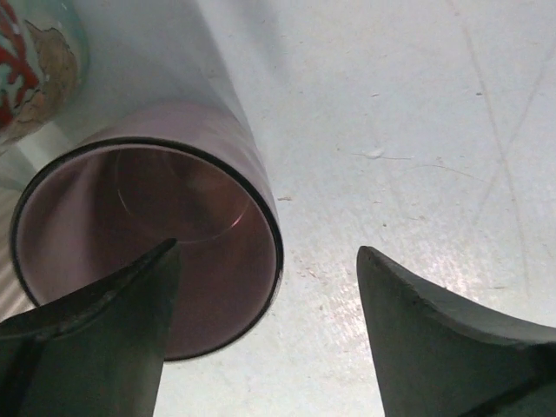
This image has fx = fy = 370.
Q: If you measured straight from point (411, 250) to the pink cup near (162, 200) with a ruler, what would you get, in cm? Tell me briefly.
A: The pink cup near (162, 200) lies at a distance from point (411, 250) of about 15.3 cm.
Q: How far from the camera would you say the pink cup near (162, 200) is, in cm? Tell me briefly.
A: The distance from the camera to the pink cup near (162, 200) is 20.4 cm.
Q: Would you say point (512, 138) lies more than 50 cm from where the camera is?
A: no
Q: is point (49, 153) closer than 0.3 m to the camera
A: yes
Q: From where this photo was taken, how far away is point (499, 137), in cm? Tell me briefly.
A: Measured from the camera, point (499, 137) is 20.7 cm away.
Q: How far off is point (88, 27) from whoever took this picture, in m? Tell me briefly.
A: The camera is separated from point (88, 27) by 0.167 m.
